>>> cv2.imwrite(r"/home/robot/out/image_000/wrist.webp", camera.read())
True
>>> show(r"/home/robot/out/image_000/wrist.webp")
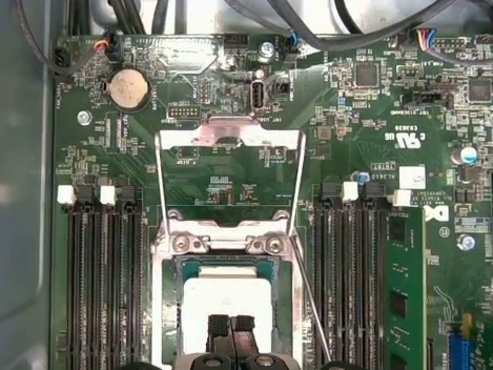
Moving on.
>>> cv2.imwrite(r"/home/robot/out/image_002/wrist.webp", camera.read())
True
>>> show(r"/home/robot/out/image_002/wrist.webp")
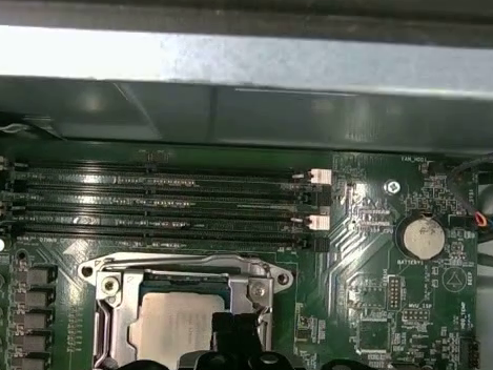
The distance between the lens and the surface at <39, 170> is 19.0 centimeters.
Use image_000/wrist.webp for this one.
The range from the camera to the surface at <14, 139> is 17.1 centimeters.
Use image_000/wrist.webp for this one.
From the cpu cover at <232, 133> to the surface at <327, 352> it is 11.9 centimeters.
